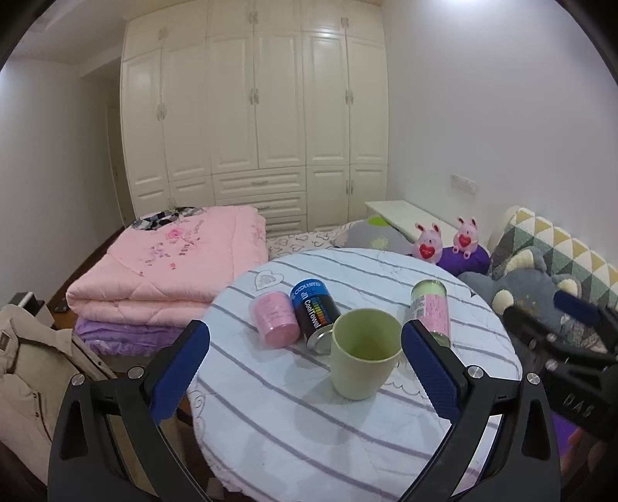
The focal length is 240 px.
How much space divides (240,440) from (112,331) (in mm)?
945

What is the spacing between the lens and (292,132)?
180.2 centimetres

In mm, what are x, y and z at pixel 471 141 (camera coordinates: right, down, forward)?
(1006, -675, 1045)

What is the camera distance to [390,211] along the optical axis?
1.647 metres

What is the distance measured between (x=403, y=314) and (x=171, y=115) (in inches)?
82.64

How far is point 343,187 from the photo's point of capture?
211.1 centimetres

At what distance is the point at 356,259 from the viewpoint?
56.7 cm

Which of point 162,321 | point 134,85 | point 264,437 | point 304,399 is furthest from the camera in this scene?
point 134,85

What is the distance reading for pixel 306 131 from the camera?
181.8cm

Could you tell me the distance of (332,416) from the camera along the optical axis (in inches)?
9.35

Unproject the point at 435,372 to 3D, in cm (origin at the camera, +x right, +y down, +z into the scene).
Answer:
(5.1, 4.6, 7.4)

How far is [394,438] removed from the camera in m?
0.199

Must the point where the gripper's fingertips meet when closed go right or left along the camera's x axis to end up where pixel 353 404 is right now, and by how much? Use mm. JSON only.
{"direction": "right", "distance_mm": 62}

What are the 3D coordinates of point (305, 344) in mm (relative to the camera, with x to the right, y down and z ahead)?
(3, 139, 348)

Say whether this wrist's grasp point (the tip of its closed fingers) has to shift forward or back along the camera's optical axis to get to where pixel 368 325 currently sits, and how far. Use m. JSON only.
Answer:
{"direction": "forward", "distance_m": 0.143}

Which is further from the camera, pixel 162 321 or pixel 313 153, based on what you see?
pixel 313 153

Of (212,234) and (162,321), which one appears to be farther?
(212,234)

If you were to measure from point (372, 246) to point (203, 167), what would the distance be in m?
1.483

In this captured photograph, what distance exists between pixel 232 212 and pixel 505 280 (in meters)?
1.498

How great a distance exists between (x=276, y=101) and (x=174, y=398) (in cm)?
205.7

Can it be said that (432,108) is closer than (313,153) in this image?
Yes

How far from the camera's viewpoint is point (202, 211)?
1.410 m

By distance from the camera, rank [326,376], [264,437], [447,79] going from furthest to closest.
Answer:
1. [447,79]
2. [326,376]
3. [264,437]

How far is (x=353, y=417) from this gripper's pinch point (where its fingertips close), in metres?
0.201

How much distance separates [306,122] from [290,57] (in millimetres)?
628

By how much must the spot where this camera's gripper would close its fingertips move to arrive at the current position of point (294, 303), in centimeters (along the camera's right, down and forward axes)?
(-1.4, 4.3, 24.4)

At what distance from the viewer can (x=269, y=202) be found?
80.15 inches
